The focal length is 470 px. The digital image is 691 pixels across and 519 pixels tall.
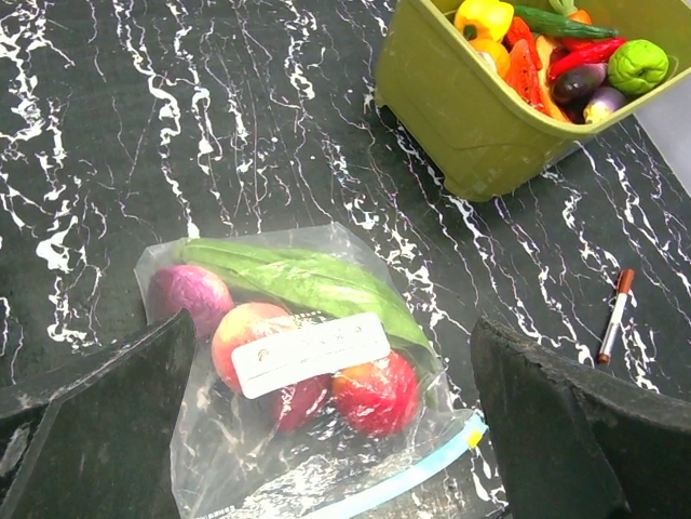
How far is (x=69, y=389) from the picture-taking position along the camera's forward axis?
0.271ft

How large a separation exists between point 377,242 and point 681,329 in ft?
1.353

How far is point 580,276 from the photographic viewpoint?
58.4cm

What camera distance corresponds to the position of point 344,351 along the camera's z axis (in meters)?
0.366

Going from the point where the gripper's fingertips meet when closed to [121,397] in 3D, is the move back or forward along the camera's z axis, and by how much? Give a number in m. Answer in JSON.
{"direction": "back", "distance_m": 0.052}

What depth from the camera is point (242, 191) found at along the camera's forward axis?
0.503 m

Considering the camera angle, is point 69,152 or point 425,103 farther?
point 425,103

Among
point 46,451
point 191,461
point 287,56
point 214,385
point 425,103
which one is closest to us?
point 46,451

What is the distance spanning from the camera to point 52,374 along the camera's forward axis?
0.091 m

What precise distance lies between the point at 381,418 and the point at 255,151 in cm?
32.3

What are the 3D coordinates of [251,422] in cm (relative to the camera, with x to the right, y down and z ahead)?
(-7.3, 12.5, 35.7)

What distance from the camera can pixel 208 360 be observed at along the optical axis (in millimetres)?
383

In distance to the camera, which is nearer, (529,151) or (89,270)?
(89,270)

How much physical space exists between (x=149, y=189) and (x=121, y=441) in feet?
1.383

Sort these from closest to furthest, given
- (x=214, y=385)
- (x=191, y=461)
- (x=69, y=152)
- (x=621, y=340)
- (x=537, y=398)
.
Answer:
(x=537, y=398), (x=191, y=461), (x=214, y=385), (x=69, y=152), (x=621, y=340)

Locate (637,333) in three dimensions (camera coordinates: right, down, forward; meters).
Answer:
(0.357, 0.091, 0.571)

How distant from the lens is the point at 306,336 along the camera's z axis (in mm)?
360

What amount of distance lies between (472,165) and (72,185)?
0.416m

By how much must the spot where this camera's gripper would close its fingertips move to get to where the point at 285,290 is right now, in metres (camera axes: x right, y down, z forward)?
(-0.046, 0.006, 0.247)

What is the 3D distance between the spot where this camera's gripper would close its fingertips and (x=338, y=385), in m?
0.227

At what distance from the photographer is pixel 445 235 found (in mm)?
554

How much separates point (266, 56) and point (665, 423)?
0.618 meters

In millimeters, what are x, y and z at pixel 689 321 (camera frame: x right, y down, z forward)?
(444, 80, 604)

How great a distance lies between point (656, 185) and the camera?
27.59 inches

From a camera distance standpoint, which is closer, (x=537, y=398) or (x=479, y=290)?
(x=537, y=398)

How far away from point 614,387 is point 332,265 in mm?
342

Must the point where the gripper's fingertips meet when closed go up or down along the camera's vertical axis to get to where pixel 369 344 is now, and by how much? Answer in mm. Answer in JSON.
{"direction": "down", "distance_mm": 48}
